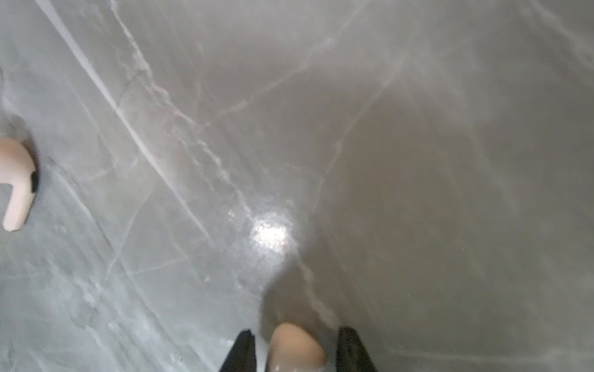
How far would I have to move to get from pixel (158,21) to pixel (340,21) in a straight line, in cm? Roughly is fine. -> About 5 cm.
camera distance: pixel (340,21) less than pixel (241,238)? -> Yes.
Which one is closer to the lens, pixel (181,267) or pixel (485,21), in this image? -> Pixel (485,21).
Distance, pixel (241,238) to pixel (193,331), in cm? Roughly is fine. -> About 4 cm.
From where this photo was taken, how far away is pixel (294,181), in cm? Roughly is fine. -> About 9 cm.
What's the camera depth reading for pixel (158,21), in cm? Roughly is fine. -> About 9 cm.
